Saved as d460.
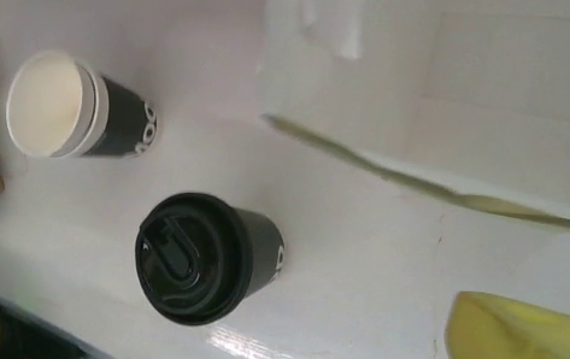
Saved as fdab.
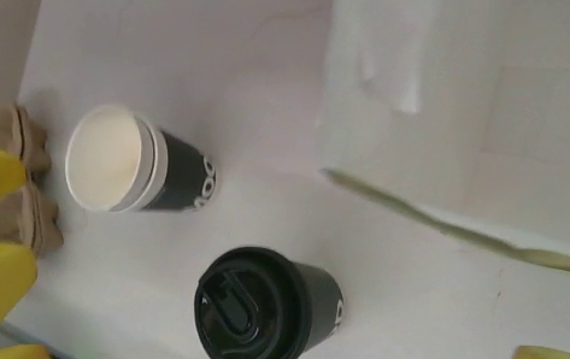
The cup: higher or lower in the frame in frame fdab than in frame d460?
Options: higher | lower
lower
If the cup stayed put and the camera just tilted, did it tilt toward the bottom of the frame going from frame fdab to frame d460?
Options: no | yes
yes
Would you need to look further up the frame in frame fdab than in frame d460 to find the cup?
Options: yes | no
no
